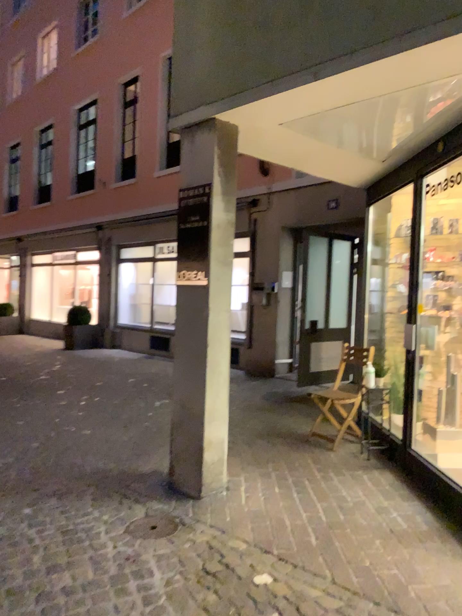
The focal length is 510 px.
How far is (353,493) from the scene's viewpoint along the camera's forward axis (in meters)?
3.42

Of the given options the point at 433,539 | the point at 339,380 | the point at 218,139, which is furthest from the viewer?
the point at 339,380

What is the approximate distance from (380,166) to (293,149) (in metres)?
0.80

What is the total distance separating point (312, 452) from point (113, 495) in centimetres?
176

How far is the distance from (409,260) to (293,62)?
180 cm

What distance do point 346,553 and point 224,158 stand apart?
2389 mm

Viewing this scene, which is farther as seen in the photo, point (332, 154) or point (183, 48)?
point (332, 154)

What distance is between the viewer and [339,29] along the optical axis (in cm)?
247

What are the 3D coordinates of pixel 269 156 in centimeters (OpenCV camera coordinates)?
(30, -110, 389)

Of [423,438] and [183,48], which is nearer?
[183,48]

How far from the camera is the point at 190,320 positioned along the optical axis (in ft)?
10.6

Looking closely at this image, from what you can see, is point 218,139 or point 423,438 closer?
point 218,139

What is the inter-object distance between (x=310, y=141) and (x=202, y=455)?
2209 mm

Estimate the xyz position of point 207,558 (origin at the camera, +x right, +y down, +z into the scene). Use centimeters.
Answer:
(-11, 127, 254)

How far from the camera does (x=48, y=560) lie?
2506 mm

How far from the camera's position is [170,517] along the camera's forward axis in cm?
300

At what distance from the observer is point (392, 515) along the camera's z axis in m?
3.09

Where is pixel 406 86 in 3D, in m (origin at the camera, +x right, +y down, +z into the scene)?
(0.88, -1.07, 2.55)

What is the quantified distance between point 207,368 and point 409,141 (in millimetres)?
1984

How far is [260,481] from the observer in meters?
3.61

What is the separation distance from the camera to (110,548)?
2.63 m

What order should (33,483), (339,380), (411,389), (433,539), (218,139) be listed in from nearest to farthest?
(433,539)
(218,139)
(33,483)
(411,389)
(339,380)

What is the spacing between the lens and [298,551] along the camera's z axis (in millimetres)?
2627
